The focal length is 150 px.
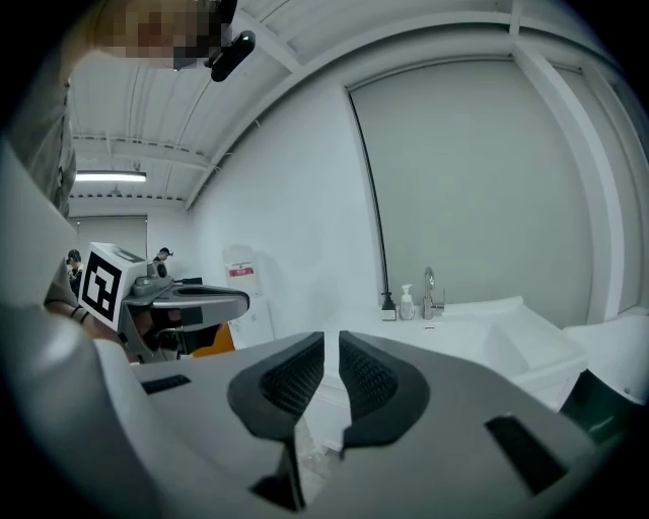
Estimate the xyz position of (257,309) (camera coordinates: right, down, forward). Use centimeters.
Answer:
(-58.2, 42.9, 119.1)

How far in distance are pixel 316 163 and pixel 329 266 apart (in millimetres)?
702

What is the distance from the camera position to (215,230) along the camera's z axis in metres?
1.915

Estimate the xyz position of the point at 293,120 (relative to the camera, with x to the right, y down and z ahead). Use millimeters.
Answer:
(-280, -1188, 1032)

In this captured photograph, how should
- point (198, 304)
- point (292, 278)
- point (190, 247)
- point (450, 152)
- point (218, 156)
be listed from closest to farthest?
point (198, 304) → point (450, 152) → point (292, 278) → point (218, 156) → point (190, 247)

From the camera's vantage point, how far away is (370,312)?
2.643ft

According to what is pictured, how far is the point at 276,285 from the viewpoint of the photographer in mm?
1246

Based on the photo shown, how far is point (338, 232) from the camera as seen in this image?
909 mm

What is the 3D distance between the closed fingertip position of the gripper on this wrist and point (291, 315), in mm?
1181

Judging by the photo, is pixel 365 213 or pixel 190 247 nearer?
pixel 365 213

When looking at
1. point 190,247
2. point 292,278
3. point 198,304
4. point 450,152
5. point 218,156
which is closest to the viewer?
point 198,304

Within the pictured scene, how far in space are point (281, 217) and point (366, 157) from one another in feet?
2.499

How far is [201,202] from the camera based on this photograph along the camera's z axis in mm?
2303

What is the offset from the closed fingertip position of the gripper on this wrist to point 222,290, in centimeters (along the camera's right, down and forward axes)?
(-12.7, -1.2, 6.8)

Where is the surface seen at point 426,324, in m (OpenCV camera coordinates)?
(0.452, 0.299, 0.589)

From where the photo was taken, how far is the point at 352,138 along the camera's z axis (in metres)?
0.805

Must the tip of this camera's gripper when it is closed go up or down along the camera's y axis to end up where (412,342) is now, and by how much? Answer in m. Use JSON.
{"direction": "down", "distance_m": 0.326}

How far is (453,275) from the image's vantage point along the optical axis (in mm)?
708

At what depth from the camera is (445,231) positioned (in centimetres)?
71.7

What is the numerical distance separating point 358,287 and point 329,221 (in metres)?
0.437

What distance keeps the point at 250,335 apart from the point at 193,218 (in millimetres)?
3119

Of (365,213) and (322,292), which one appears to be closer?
(365,213)

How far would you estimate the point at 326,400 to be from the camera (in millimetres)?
417

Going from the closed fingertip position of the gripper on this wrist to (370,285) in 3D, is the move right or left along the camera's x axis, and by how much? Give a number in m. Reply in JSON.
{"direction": "right", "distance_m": 0.253}

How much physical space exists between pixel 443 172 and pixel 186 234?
411.6cm

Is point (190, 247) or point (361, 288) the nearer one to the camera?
point (361, 288)

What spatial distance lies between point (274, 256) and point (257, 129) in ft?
4.771
